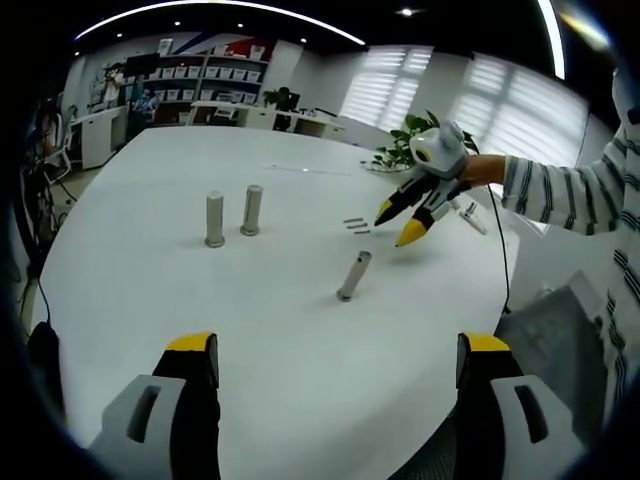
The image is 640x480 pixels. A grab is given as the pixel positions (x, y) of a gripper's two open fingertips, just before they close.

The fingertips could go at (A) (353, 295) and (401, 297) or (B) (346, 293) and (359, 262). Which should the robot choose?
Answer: B

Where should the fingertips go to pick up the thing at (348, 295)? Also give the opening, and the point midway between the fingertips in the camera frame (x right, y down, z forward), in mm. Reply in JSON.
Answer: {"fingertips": [[326, 270], [379, 282]], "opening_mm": 60, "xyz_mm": [20, 33, 220]}

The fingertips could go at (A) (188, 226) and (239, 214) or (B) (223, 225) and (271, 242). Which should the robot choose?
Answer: A

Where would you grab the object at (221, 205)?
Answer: [[197, 219], [231, 218]]

